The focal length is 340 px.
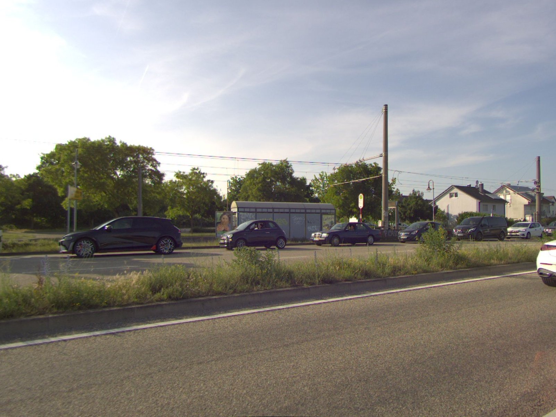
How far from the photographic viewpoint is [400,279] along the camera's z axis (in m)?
7.57

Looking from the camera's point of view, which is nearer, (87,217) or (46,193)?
(46,193)

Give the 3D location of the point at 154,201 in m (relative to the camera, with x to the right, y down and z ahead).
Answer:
(-13.37, -0.69, 36.90)

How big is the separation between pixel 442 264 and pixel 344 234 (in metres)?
11.6

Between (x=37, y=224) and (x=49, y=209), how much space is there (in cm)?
693

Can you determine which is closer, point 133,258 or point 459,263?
point 459,263

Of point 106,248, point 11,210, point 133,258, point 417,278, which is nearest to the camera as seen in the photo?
point 417,278

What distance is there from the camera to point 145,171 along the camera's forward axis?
35.2 m

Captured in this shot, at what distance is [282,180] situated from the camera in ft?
133

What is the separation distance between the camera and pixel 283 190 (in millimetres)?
38563

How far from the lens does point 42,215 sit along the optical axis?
174 ft

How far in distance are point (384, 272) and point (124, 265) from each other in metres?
6.88

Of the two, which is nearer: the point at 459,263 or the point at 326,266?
the point at 326,266

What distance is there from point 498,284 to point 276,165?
33.6 m

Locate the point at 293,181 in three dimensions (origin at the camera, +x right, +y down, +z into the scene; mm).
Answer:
(1824, -3109, 41409)

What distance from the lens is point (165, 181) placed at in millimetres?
40639

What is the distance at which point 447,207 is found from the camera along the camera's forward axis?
77.4 metres

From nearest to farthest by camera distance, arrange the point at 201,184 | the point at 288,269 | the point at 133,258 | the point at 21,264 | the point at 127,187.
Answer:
1. the point at 288,269
2. the point at 21,264
3. the point at 133,258
4. the point at 127,187
5. the point at 201,184

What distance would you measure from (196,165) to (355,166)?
20175 mm

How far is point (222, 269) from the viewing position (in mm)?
5839

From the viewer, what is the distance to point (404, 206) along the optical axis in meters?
60.0

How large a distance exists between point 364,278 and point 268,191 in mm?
31989

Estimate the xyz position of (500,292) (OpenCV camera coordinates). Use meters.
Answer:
(4.25, 1.55, 6.58)
